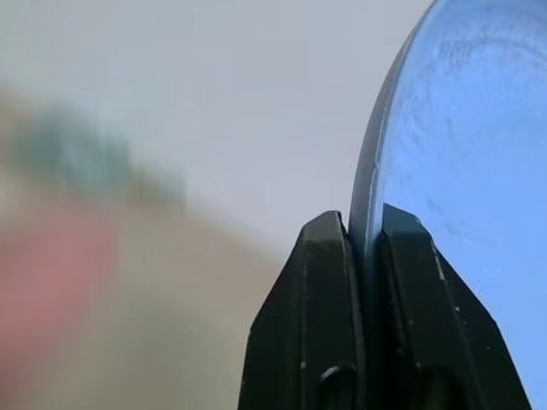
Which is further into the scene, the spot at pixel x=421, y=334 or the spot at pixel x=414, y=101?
The spot at pixel x=414, y=101.
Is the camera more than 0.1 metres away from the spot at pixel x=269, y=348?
No.
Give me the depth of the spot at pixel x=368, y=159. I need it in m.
0.087 metres.
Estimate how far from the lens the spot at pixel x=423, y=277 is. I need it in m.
0.069 metres.
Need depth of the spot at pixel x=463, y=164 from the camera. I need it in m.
0.136 metres.
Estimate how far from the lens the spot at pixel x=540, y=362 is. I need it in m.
0.137 metres.
